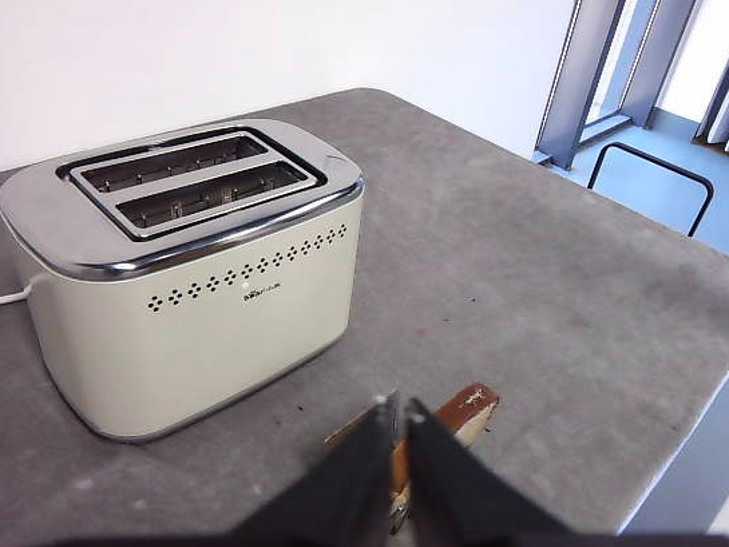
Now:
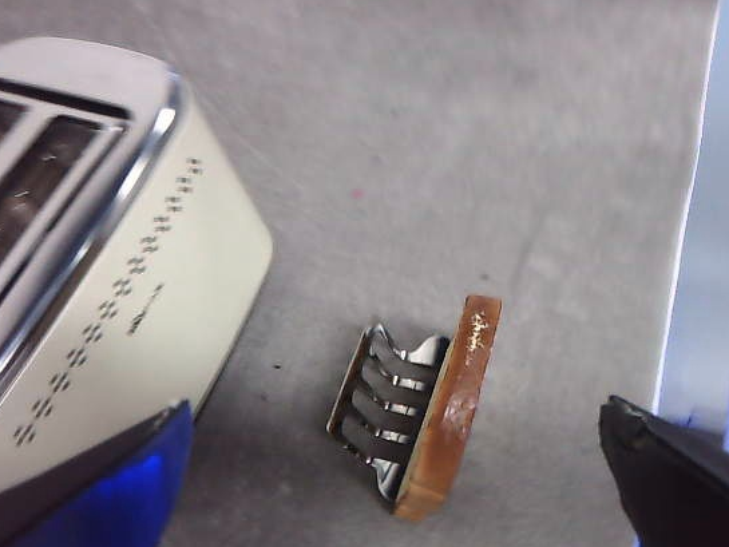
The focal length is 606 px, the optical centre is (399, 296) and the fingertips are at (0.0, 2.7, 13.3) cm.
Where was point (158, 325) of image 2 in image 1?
[260, 309]
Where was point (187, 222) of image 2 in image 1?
[316, 259]
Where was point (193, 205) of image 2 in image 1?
[325, 251]
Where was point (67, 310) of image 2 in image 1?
[224, 253]
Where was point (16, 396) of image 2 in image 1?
[169, 276]
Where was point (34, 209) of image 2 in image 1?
[232, 199]
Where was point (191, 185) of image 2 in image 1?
[332, 239]
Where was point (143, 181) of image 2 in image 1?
[311, 213]
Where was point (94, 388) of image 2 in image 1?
[203, 313]
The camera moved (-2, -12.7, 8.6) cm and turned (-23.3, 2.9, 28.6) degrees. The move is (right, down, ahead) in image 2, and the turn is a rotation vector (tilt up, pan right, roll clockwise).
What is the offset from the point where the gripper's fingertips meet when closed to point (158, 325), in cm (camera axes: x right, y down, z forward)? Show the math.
Same point in image 1: (260, 309)
Lens distortion: small
With the camera's turn undone = (260, 309) rotated by (23.3, -2.9, -28.6) degrees = (182, 141)
Parallax in y = 141 - 325 = -184 px
Pixels from centre = 141 - 296 = -155 px
Depth = (focal length · move down - pixels from centre · move ahead) / parallax = (606 · (-12.7) - (-155) · 8.6) / (-184) = (-7696.2 - (-1333)) / (-184) = -6363.2 / (-184) = 34.6 cm
Right of the camera = (x - centre x) · depth / focal length = (158 - 399) · 34.6 / 606 = -13.8 cm
Down from the camera = (y - centre y) · depth / focal length = (325 - 296) · 34.6 / 606 = 1.7 cm
Offset = (right, down, depth) - fingertips = (-13.8, 1.7, 34.6) - (0.0, 2.7, 13.3) = (-13.8, -1.0, 21.3) cm
Between the fingers? no
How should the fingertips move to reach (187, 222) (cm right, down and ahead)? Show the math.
Same point in image 1: (316, 259)
Lens distortion: small
With the camera's turn undone = (316, 259) rotated by (23.3, -2.9, -28.6) degrees = (202, 60)
Parallax in y = 60 - 222 = -162 px
Pixels from centre = 60 - 296 = -236 px
Depth = (focal length · move down - pixels from centre · move ahead) / parallax = (606 · (-12.7) - (-236) · 8.6) / (-162) = (-7696.2 - (-2029.6)) / (-162) = -5666.6 / (-162) = 35.0 cm
Right of the camera ≈ -12.1 cm
Down from the camera ≈ -4.2 cm
Offset = (right, down, depth) - fingertips = (-12.1, -4.2, 35.0) - (0.0, 2.7, 13.3) = (-12.1, -6.9, 21.7) cm
Between the fingers? no
